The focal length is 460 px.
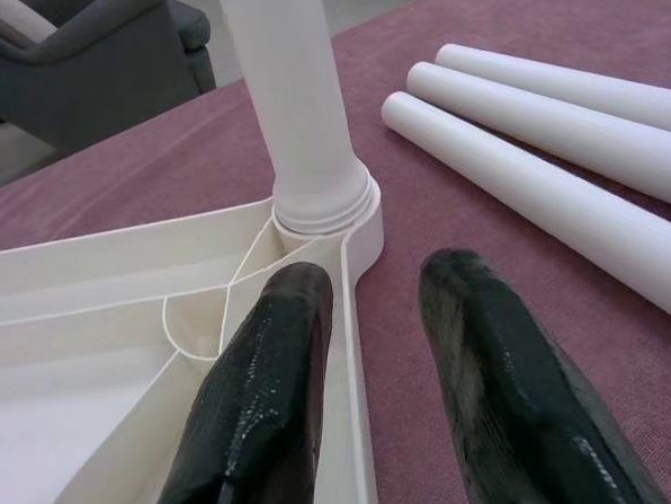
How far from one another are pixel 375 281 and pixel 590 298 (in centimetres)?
10.4

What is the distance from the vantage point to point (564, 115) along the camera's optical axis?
0.861ft

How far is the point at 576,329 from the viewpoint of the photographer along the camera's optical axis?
20.2cm

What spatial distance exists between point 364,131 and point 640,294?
8.87 inches

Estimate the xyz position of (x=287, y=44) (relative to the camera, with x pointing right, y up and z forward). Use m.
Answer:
(-0.018, 0.080, 0.177)

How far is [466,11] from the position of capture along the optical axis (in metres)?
0.49

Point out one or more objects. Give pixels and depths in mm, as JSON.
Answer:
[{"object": "mounted leg", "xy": [296, 114], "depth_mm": 194}]

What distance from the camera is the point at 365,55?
0.47 metres

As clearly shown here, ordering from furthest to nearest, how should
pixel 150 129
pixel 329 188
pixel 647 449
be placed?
pixel 150 129, pixel 329 188, pixel 647 449

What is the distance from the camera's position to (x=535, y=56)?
0.39m

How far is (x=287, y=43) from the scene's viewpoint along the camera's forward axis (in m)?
0.18

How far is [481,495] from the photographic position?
0.218ft

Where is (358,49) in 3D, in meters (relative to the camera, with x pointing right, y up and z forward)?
(0.025, 0.216, 0.485)

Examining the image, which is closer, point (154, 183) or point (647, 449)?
point (647, 449)

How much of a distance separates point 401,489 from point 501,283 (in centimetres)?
12.6

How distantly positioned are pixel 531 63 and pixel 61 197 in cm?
38.7

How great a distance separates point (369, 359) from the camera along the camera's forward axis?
212 mm

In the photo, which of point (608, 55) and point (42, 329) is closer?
point (42, 329)
